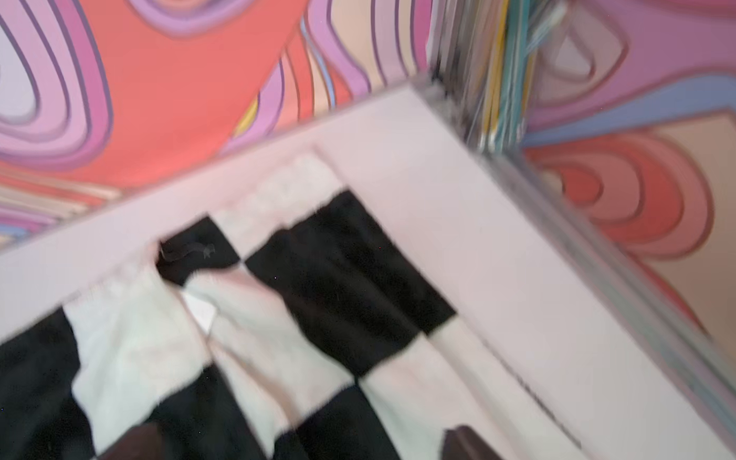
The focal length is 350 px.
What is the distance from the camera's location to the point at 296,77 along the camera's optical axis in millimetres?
413

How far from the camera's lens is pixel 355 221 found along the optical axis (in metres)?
0.322

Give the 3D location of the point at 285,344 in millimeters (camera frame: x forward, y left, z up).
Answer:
(269, 66, -84)

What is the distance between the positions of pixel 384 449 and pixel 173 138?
0.367 meters

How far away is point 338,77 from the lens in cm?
44.0

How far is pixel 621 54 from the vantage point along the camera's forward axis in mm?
303

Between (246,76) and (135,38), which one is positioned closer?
(135,38)

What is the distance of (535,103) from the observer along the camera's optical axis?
38.0 centimetres

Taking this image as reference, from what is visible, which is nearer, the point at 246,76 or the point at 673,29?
the point at 673,29

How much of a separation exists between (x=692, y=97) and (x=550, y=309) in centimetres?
15.7

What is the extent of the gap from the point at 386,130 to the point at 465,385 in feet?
0.830

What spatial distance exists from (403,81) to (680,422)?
0.383 metres

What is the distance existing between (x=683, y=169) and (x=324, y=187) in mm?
271

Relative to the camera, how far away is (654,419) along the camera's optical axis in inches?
9.93

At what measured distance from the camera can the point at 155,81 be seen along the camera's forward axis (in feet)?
1.114

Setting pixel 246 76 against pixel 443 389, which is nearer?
pixel 443 389

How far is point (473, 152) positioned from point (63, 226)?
1.495ft

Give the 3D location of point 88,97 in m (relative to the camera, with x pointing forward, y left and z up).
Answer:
(0.319, 0.279, 0.124)

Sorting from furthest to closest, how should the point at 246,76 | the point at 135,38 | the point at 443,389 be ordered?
the point at 246,76 → the point at 135,38 → the point at 443,389

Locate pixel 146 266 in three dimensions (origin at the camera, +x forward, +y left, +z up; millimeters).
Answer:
(275, 189, -29)

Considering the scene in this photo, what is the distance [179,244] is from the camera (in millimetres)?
313

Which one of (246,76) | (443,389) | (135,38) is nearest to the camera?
(443,389)

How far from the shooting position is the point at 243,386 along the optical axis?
246 millimetres
